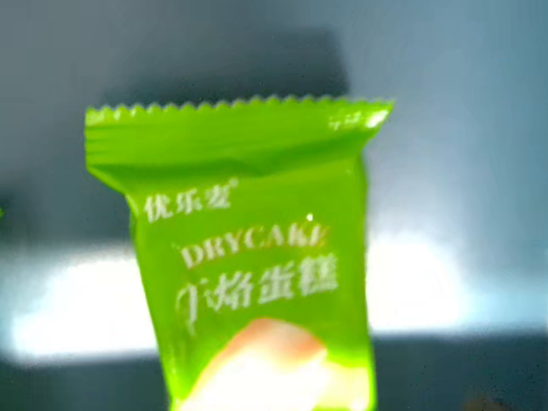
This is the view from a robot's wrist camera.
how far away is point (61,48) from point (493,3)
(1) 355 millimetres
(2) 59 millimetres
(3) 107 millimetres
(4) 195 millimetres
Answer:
(3) 107 millimetres
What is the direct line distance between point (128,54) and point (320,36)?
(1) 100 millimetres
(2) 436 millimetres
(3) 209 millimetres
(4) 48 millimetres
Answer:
(4) 48 millimetres
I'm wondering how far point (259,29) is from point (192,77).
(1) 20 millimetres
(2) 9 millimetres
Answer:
(1) 20 millimetres
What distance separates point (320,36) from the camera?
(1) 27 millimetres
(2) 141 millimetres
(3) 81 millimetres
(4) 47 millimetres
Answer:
(2) 141 millimetres
